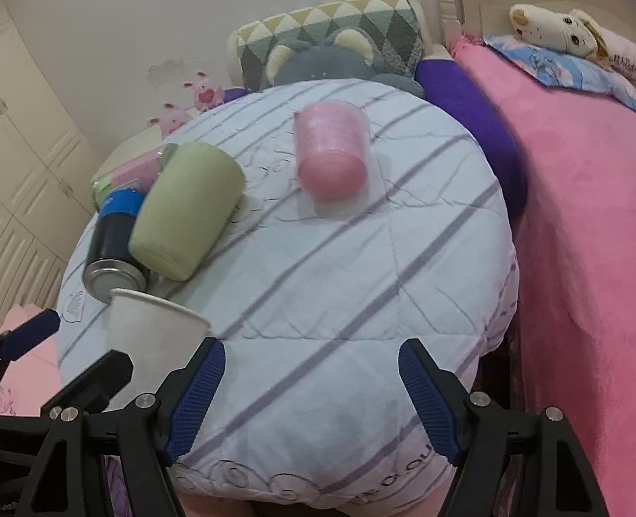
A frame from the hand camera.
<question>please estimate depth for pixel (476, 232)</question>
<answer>I'd say 17.9 centimeters.</answer>
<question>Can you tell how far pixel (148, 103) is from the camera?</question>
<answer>Close to 123.6 centimeters.</answer>
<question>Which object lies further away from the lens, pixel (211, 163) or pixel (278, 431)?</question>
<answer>The more distant is pixel (211, 163).</answer>
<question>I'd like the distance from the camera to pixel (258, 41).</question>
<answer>It's about 81.5 centimeters away.</answer>
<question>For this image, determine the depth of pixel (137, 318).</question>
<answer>Close to 13.8 centimeters.</answer>
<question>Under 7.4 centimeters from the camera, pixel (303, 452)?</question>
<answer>no</answer>
